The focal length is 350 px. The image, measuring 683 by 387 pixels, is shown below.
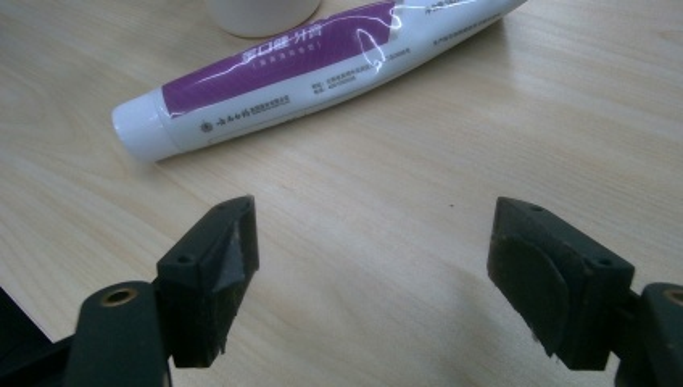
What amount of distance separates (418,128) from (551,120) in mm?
57

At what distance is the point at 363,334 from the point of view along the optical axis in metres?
0.115

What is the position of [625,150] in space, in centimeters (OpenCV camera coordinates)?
(11.3, -1.7, 13.8)

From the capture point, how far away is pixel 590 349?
6.4 cm

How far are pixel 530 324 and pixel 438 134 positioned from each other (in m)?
0.093

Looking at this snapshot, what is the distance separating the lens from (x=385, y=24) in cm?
15.0

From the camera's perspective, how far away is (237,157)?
15.9cm

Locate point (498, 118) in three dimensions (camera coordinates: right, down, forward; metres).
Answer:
(0.069, -0.033, 0.153)

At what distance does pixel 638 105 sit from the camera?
5.82 inches

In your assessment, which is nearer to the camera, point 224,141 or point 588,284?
point 588,284

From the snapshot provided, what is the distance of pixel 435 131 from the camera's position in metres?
0.153

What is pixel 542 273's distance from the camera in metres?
0.071

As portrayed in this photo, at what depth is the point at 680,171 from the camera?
5.15 inches

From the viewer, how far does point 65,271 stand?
141 millimetres

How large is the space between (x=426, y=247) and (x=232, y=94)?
98 mm

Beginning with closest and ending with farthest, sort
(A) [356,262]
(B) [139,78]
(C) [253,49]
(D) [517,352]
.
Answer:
(D) [517,352], (A) [356,262], (C) [253,49], (B) [139,78]

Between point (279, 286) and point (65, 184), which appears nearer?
point (279, 286)

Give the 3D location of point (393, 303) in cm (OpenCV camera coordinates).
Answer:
(1.8, 3.8, 11.9)

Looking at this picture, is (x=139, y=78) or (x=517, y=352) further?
(x=139, y=78)

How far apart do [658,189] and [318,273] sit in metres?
0.129

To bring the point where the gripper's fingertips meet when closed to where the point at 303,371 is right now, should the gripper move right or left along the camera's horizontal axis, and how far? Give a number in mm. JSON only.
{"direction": "left", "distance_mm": 21}

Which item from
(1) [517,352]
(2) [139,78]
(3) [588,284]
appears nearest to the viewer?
(3) [588,284]

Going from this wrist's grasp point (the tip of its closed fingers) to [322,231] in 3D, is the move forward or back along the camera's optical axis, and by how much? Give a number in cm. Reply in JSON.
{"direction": "forward", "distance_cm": 2.3}

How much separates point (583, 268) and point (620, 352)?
0.052 ft

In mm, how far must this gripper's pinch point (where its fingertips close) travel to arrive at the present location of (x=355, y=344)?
43

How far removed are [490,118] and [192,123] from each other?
127mm

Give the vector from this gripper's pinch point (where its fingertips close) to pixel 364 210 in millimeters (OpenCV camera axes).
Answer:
(1, 0, 26)
